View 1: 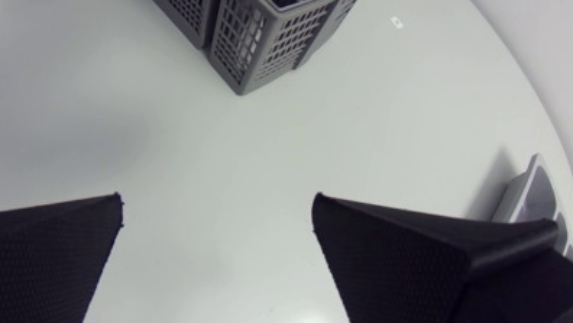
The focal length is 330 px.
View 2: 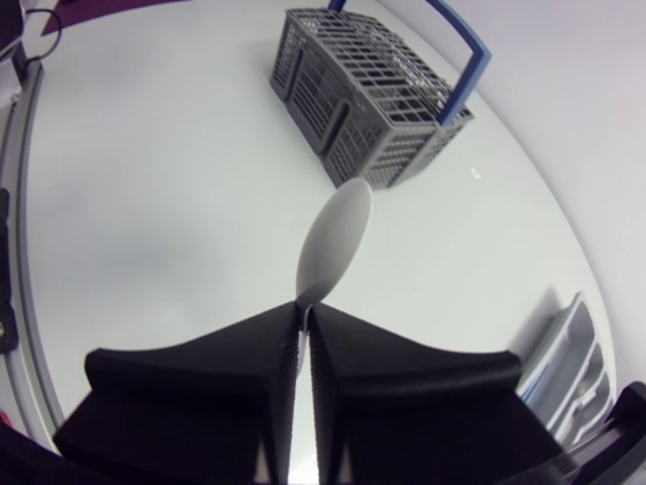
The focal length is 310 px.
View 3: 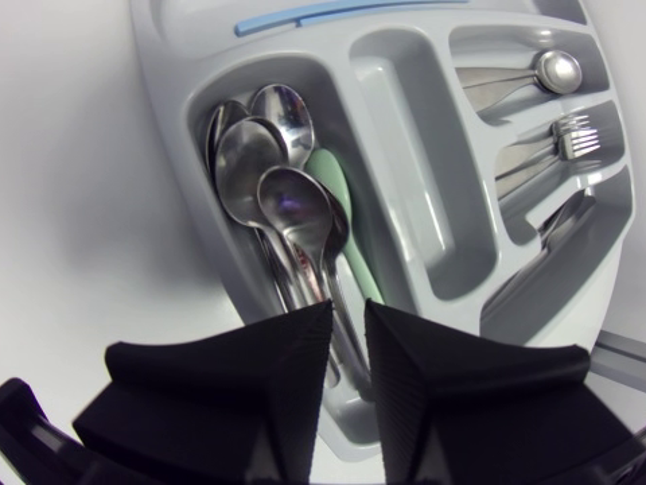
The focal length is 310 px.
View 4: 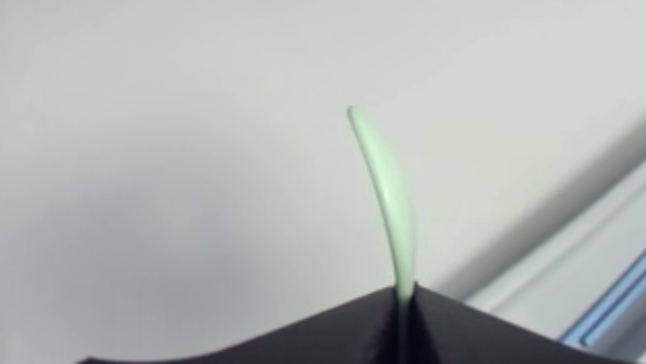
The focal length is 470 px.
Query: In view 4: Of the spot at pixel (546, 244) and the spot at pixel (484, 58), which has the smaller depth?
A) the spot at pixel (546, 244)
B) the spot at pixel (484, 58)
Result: A)
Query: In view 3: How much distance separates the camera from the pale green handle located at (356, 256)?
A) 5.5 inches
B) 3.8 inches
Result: A)
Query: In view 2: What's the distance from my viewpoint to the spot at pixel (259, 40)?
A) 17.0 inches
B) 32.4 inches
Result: A)
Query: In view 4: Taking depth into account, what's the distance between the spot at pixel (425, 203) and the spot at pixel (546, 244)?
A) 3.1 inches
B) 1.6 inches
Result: A)
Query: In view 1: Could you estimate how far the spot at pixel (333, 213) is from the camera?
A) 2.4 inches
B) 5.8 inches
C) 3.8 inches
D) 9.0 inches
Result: C)
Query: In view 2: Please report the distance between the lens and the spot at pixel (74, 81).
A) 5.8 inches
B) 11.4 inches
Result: B)
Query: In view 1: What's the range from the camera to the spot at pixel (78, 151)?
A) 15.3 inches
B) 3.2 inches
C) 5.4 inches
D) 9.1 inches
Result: D)
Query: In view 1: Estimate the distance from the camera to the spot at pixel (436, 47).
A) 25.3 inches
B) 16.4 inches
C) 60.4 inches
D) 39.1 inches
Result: B)
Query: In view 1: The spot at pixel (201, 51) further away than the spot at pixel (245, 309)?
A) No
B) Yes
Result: B)
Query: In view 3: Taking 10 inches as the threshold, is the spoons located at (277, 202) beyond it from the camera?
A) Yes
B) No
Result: B)
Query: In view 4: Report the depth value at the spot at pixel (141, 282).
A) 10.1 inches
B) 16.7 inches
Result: A)
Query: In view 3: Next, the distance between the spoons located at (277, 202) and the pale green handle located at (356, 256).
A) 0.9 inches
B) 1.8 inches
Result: B)
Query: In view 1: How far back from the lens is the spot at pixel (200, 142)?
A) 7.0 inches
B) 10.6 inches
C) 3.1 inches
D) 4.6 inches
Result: B)
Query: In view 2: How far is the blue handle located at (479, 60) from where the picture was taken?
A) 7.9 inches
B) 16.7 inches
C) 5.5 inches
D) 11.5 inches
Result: A)
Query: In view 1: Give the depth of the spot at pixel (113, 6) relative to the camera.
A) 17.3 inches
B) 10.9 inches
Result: B)
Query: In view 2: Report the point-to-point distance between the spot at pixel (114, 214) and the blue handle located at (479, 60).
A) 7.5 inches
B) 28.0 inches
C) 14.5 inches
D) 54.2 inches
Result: C)
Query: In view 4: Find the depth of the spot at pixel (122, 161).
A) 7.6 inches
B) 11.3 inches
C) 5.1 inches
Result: B)
